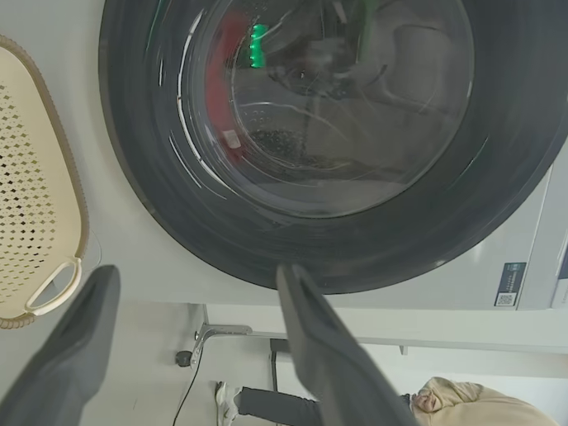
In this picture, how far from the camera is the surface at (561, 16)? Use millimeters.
334 millimeters
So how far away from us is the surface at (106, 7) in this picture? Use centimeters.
31.3 centimeters
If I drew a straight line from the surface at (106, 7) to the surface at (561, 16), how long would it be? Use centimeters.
35.0 centimeters
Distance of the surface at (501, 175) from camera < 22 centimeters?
no
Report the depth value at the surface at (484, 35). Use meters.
0.353 meters
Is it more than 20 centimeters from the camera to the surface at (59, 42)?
yes
